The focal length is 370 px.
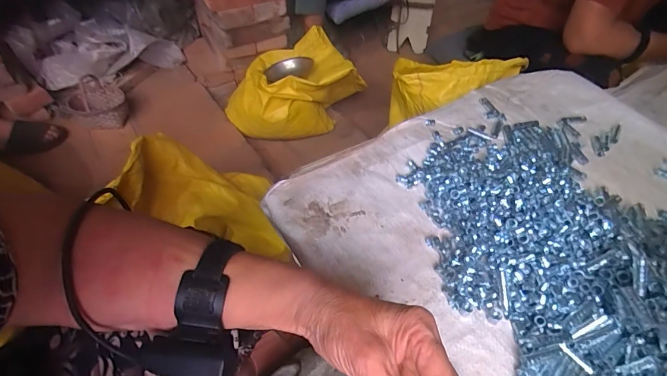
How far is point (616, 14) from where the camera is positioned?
0.813m

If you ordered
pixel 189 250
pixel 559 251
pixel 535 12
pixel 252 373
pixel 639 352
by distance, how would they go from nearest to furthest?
pixel 189 250
pixel 639 352
pixel 559 251
pixel 252 373
pixel 535 12

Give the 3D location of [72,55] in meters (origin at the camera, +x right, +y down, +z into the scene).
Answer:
(-0.875, -0.445, 1.248)

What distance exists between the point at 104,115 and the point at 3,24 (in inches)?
15.74

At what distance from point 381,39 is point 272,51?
2.337 feet

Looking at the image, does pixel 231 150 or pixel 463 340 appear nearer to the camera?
pixel 463 340

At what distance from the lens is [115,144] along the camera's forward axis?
1.223 metres

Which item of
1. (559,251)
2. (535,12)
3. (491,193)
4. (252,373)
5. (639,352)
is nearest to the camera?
(639,352)

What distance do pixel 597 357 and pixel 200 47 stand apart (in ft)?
4.839

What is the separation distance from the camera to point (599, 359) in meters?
0.354

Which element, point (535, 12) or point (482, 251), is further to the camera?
point (535, 12)

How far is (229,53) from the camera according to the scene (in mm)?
1338

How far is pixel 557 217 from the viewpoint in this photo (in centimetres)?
42.1

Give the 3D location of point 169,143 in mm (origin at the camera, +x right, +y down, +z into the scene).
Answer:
(-283, -77, 643)

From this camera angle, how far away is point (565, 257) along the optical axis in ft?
1.331

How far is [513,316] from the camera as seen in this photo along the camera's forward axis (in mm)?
380

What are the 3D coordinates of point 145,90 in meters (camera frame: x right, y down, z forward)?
(-0.687, -0.356, 1.366)

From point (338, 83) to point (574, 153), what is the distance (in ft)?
2.694

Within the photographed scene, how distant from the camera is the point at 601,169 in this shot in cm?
54.5

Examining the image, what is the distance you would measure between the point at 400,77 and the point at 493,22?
55.8 cm

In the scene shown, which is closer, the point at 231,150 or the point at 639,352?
the point at 639,352

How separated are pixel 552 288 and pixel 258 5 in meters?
1.205

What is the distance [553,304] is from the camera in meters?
0.378
